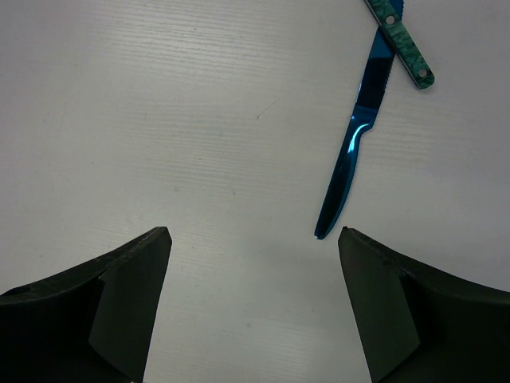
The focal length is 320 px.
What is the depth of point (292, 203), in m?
0.27
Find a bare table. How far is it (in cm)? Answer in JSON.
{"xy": [159, 120], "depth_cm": 27.8}
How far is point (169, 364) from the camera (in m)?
0.32
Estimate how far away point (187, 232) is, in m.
0.29
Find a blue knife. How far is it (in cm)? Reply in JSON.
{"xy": [351, 155], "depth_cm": 25.7}
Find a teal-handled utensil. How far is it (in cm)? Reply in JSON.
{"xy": [405, 43], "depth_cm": 23.1}
